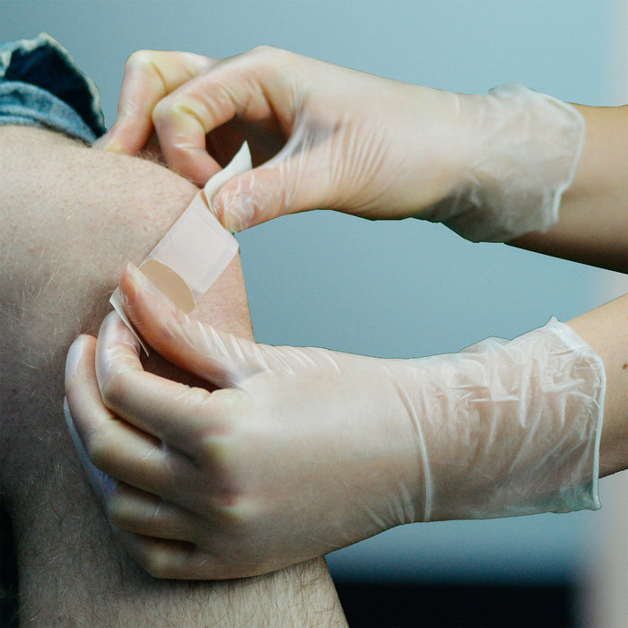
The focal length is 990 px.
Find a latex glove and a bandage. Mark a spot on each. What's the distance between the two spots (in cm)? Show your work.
Latex glove: at (326, 440), depth ≈ 36.0 cm
Bandage: at (192, 248), depth ≈ 36.7 cm
Difference across the image ≈ 8.6 cm
Depth difference = 36.7 − 36.0 = 0.7 cm
Straight-line distance = √(difference across the image² + depth difference²) = √(8.6² + 0.7²) = 8.6 cm
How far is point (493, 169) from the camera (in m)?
0.484
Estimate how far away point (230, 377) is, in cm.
36.3
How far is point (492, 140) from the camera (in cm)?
48.2
